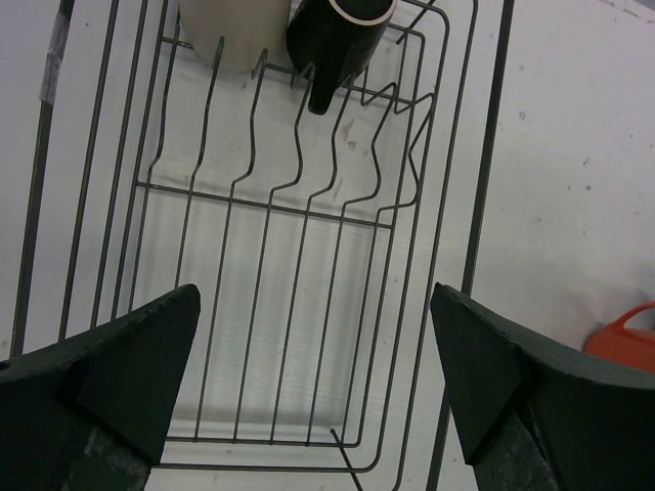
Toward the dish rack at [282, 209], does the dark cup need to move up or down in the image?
Down.
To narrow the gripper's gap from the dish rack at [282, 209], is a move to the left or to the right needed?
Left.
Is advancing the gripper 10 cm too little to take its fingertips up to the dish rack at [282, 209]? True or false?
True.
